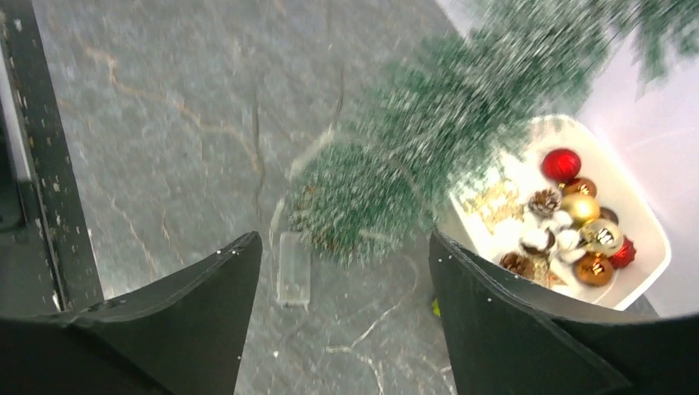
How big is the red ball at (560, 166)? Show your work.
Actual size: about 5.6 cm
Edges: (554, 180), (569, 149)
Apparent size = sqrt((569 - 554)^2 + (180 - 149)^2) = 34 px
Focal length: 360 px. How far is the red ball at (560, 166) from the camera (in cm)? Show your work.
Distance = focal length * actual size / apparent size = 360 * 5.6 / 34 = 59.3 cm
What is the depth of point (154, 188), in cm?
38.0
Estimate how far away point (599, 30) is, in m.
0.163
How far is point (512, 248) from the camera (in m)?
0.513
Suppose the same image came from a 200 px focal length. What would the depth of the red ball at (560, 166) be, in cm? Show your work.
Distance = focal length * actual size / apparent size = 200 * 5.6 / 34 = 32.9 cm
